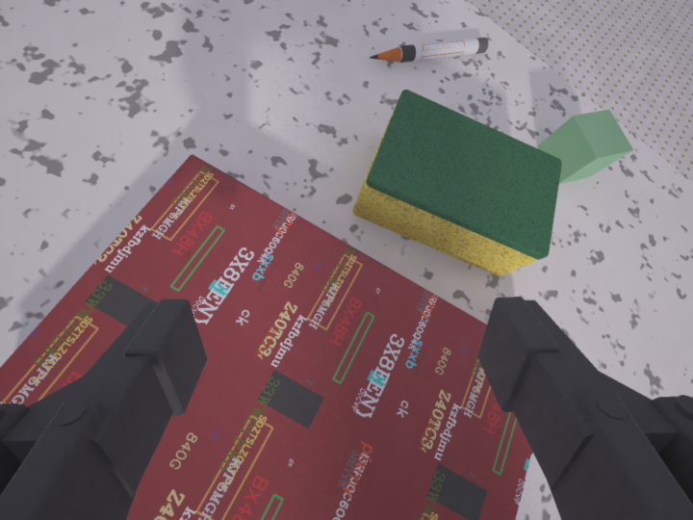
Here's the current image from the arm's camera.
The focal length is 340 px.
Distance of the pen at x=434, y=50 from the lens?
Approximately 23.8 centimetres
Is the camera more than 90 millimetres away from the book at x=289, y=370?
Yes
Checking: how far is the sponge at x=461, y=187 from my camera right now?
Approximately 16.8 centimetres
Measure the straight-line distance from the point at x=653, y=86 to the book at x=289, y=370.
Approximately 195.2 centimetres
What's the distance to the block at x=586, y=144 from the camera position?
Approximately 20.8 centimetres
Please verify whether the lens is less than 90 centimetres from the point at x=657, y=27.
No
